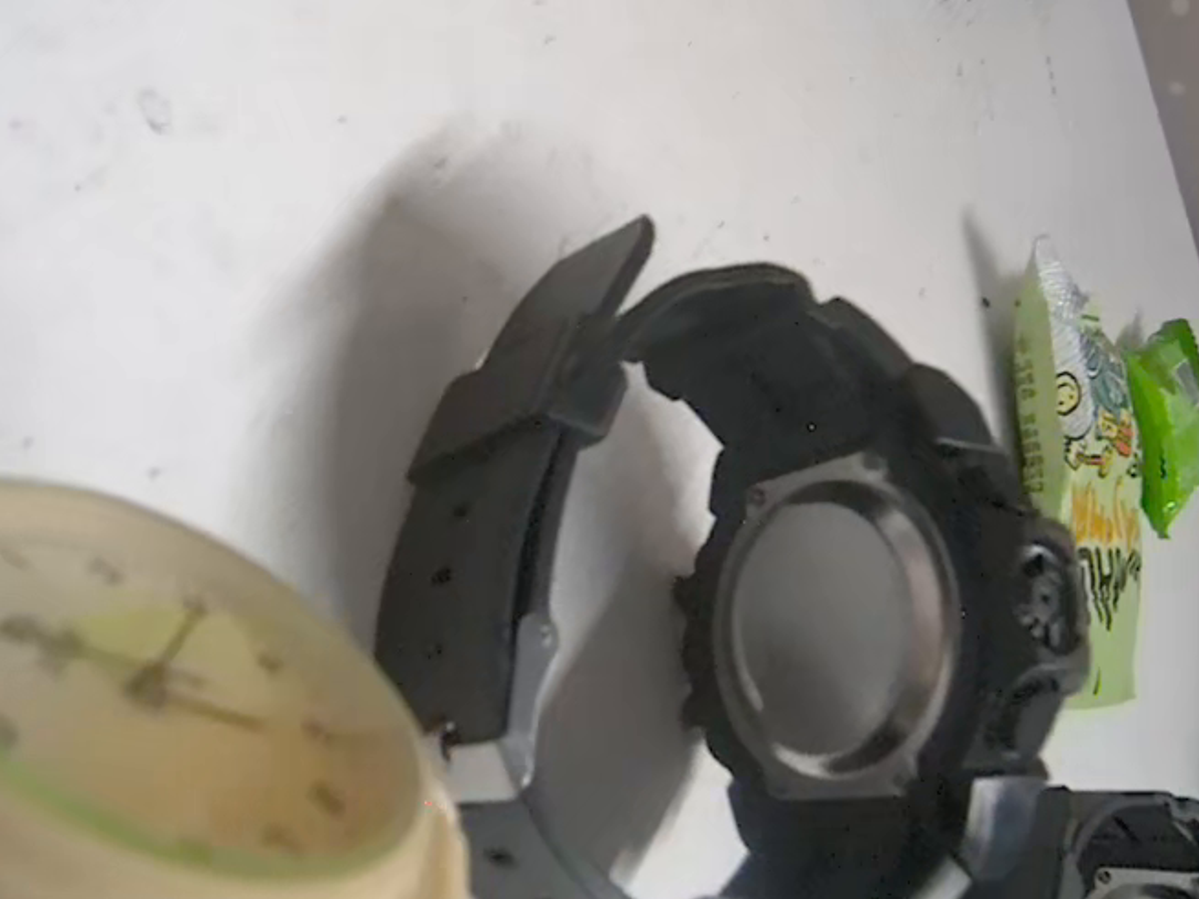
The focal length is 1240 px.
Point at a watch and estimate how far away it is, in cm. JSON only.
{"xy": [868, 733], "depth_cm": 14.1}
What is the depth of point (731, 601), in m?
0.161
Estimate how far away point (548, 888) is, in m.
0.122
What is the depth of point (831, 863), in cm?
14.0
